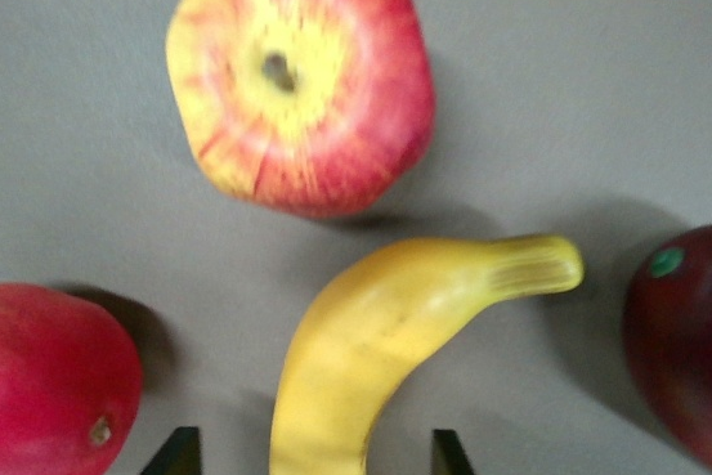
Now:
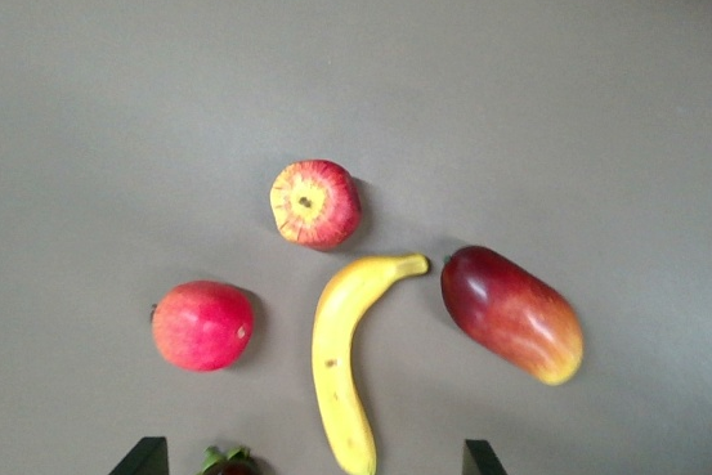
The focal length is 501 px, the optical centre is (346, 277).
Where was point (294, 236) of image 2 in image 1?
[243, 180]
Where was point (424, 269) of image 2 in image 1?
[572, 280]
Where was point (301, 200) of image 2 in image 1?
[269, 63]
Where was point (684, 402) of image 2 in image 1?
out of view
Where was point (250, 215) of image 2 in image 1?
[135, 125]
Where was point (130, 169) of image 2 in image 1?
out of view
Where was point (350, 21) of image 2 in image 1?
out of view
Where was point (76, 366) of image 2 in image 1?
out of view
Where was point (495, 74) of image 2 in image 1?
out of view
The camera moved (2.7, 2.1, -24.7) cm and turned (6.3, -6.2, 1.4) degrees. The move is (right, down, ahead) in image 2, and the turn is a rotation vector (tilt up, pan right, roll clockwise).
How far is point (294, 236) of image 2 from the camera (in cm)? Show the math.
Match in image 1: (243, 180)
Lens distortion: small
With the camera's turn undone = (243, 180) rotated by (-6.3, 6.2, -1.4) degrees = (298, 239)
Disparity in x = 298 - 294 = 4 px, too small to triangulate
Depth by eye ≈ 36.9 cm
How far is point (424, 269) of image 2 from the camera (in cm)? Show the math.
Match in image 1: (572, 280)
Lens distortion: small
With the camera's turn undone = (572, 280) rotated by (-6.3, 6.2, -1.4) degrees = (643, 331)
Disparity in x = 643 - 424 = 219 px
Pixels from centre = 643 - 346 = 297 px
Depth = (focal length * move right - pixels from centre * move ahead) / disparity = (501 * 2.7 - 297 * (-24.7)) / 219 = (1352.7 - (-7335.9)) / 219 = 8688.6 / 219 = 39.7 cm
